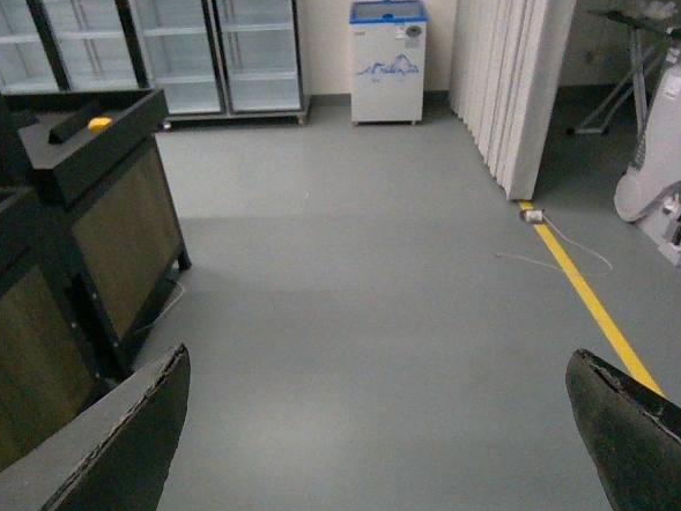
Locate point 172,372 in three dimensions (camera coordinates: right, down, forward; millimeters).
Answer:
(-32, 23, 88)

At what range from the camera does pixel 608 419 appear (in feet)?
0.279

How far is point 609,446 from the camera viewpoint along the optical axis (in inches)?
3.35

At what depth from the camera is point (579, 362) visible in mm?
95

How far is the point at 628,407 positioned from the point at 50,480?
0.302ft

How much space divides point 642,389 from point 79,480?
0.094 metres

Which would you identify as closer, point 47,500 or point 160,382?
point 47,500

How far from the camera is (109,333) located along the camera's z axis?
48.02 inches

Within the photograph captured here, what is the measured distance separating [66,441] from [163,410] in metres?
0.018

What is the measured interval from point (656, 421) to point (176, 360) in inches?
3.38

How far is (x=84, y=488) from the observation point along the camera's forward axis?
0.212 feet

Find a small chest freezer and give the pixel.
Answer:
[387, 59]

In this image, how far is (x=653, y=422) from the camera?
0.075m

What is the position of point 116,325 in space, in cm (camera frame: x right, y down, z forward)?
(-62.4, 19.5, 127.2)

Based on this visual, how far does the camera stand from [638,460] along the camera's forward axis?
78 millimetres

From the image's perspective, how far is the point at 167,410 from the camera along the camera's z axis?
86mm
